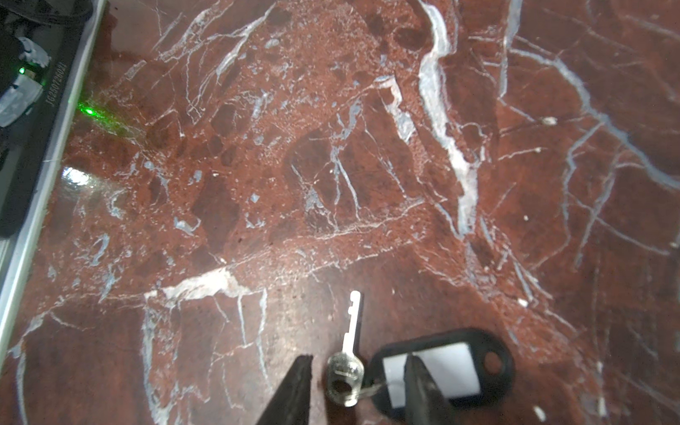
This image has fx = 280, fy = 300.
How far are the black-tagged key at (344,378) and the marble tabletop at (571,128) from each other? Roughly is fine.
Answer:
Around 125 mm.
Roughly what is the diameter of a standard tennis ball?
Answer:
A standard tennis ball is about 6.7 centimetres in diameter.
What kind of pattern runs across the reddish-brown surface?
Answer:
Irregular white and grey veins run across it.
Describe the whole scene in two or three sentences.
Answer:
A small metal key attached to a black tag with a white label lies on a polished reddish-brown stone surface. Two dark gripper fingertips reach in from the bottom edge, near the key and its tag. At the upper left is part of a dark device with a metallic edge and a glowing green light.
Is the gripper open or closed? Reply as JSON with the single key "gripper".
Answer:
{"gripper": "open"}
